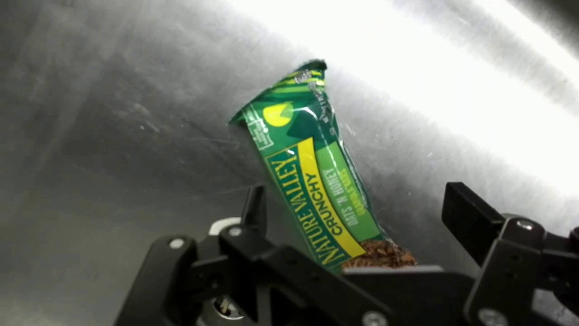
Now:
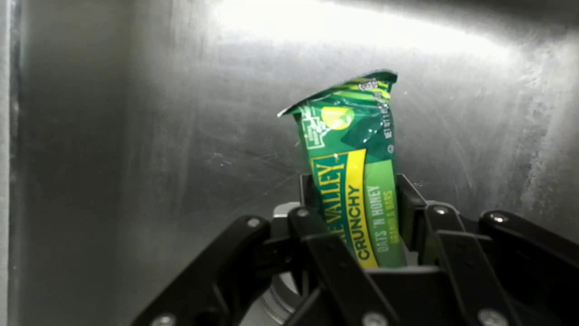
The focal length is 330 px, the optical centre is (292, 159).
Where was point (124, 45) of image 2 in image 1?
out of view
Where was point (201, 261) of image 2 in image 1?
on the gripper
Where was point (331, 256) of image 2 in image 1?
on the gripper
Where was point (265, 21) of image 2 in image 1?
out of view
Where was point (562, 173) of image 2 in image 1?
out of view
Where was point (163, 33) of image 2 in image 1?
out of view
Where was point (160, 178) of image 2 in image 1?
[23, 110]
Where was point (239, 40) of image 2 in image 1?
out of view
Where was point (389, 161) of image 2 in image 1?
moved
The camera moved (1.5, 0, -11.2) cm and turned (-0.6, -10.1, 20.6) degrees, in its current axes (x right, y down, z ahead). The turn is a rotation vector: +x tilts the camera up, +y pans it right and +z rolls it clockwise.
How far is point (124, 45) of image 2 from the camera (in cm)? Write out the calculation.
In image 1: out of view, so can't triangulate
Depth ≈ 24.6 cm
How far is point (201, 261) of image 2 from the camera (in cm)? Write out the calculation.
In image 1: it moves with the camera, so can't triangulate
Depth ≈ 9.8 cm
